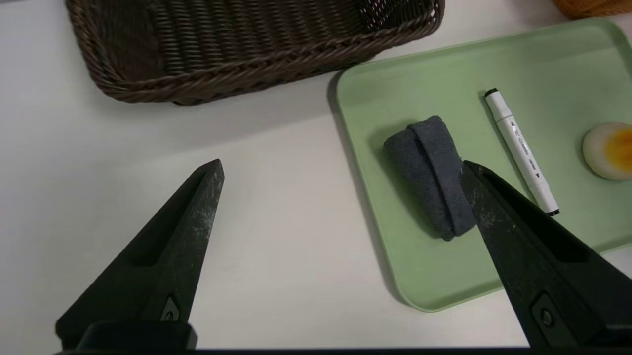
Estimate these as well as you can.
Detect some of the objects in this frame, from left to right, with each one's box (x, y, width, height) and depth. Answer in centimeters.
1. brown wicker basket: [66, 0, 379, 105], 34.4 cm
2. green tray: [338, 19, 294, 293], 38.6 cm
3. dark gray folded cloth: [384, 116, 91, 125], 30.7 cm
4. white marker pen: [485, 89, 75, 127], 35.1 cm
5. halved boiled egg: [583, 122, 49, 58], 34.5 cm
6. orange brown object: [605, 129, 27, 43], 34.0 cm

